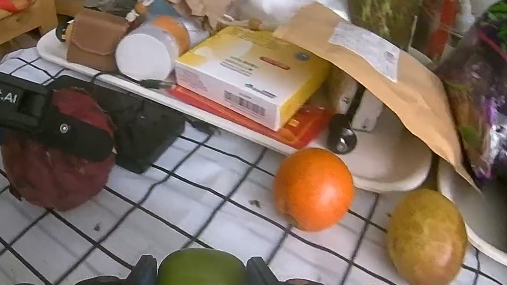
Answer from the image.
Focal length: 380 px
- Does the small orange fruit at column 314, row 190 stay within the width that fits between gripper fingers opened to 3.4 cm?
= no
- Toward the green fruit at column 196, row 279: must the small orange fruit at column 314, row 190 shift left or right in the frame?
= left
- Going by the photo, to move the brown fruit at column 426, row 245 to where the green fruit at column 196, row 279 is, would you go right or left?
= left
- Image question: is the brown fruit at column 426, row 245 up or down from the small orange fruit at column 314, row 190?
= down
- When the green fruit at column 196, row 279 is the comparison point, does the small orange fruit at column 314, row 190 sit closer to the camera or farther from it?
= farther
